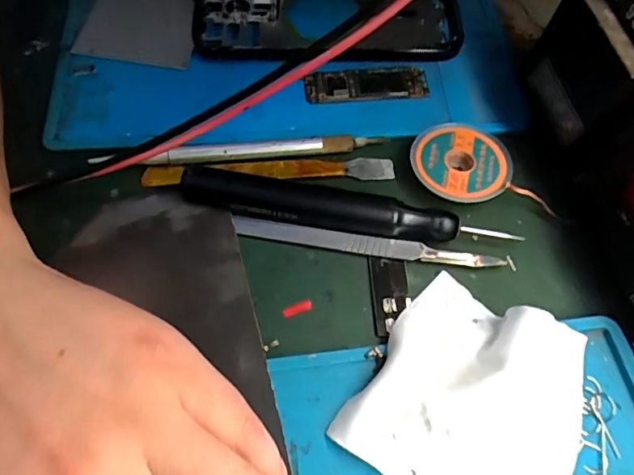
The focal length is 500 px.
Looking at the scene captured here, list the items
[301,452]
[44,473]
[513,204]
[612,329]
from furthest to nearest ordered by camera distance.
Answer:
1. [513,204]
2. [612,329]
3. [301,452]
4. [44,473]

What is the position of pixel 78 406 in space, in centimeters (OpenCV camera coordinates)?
(-6.2, 4.4, 12.7)

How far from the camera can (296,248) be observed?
0.225 meters

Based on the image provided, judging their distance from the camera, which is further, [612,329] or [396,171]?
[396,171]

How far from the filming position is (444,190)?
23.1 cm

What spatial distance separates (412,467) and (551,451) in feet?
0.166

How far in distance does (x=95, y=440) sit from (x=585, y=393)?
17.6 cm

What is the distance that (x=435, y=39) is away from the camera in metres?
0.279

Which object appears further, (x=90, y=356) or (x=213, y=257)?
(x=213, y=257)

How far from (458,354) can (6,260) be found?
16.4 cm

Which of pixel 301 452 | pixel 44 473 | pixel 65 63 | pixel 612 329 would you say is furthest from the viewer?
pixel 65 63

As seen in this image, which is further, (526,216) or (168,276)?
(526,216)

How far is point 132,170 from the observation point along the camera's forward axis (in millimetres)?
237

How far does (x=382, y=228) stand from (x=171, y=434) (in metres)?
0.127

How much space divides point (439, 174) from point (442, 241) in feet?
0.103

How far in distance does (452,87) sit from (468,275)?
0.337 feet

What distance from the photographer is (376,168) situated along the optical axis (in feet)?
0.808

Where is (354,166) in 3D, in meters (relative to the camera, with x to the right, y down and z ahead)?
(0.018, -0.034, 0.243)

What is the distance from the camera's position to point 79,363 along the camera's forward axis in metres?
0.133

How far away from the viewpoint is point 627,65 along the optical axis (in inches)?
7.36

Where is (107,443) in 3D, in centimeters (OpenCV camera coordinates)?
(-5.3, 5.2, 12.5)

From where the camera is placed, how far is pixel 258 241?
22.6 cm

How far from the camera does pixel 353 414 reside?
0.618 feet
